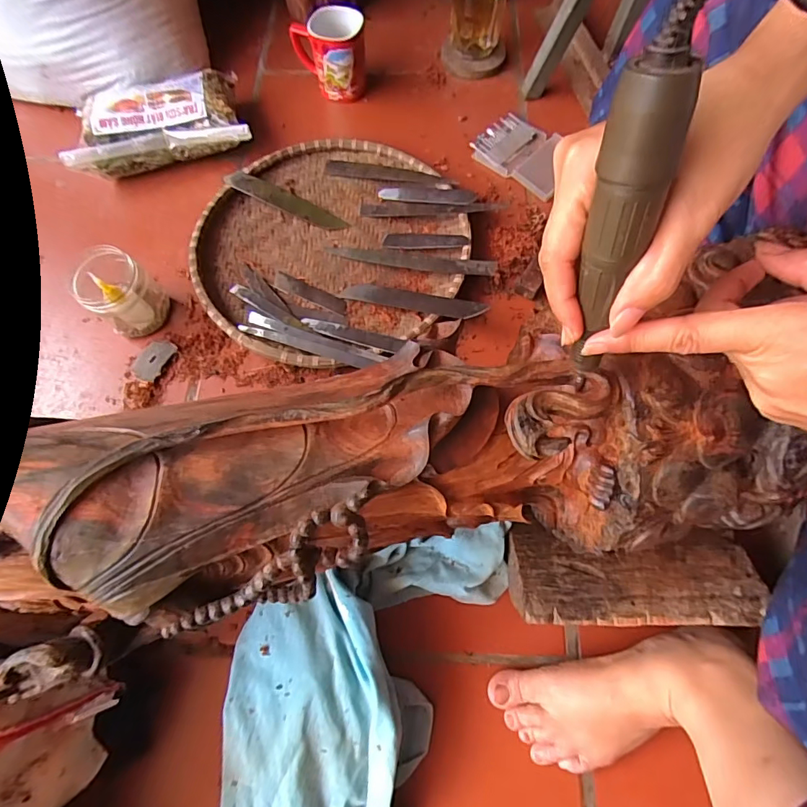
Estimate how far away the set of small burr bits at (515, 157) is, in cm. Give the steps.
Endpoints: (469, 143), (553, 194)
Actual size: about 13.8 cm
Apparent size = sqrt((553 - 469)^2 + (194 - 143)^2) = 98 px
Focal length: about 470 px
Depth = focal length * actual size / apparent size = 470 * 13.8 / 98 = 66.2 cm
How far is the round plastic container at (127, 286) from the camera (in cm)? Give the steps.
Endpoints: (81, 262), (165, 323)
Actual size: about 11.9 cm
Apparent size = sqrt((165 - 81)^2 + (323 - 262)^2) = 104 px
Depth = focal length * actual size / apparent size = 470 * 11.9 / 104 = 53.8 cm
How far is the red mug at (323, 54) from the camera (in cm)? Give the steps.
Endpoints: (329, 4), (330, 101)
Actual size: about 14.1 cm
Apparent size = sqrt((330 - 329)^2 + (101 - 4)^2) = 97 px
Depth = focal length * actual size / apparent size = 470 * 14.1 / 97 = 68.3 cm
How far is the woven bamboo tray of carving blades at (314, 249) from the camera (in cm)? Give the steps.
Endpoints: (189, 251), (472, 251)
Actual size: about 35.8 cm
Apparent size = 472 - 189 = 283 px
Depth = focal length * actual size / apparent size = 470 * 35.8 / 283 = 59.5 cm
